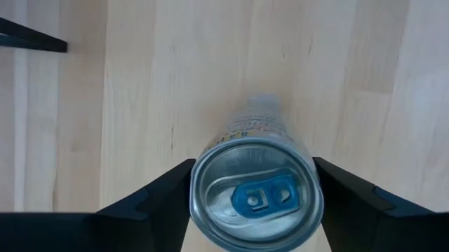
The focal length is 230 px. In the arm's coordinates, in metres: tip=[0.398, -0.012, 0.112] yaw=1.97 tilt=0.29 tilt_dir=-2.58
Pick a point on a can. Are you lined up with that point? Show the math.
Can: pixel (257, 204)
Where the gripper would land: (247, 168)
Gap right in the picture ≈ 0.003 m
Gap up in the picture ≈ -0.010 m
Picture right, in the arm's axes = (cos(yaw), sin(yaw)) = (cos(1.97), sin(1.97)) = (-0.389, 0.921)
Picture up, in the arm's axes = (-sin(yaw), cos(yaw)) = (-0.921, -0.389)
Move = gap right · picture right + gap up · picture up = 0.003 · (-0.389, 0.921) + (-0.010) · (-0.921, -0.389) = (0.008, 0.007) m
Target = tip + move = (0.398, -0.012) + (0.008, 0.007) = (0.406, -0.005) m
Length of the move = √(0.008² + 0.007²) = 0.011 m
Lined up (within 0.02 m)? 0.011 < 0.02, so yes
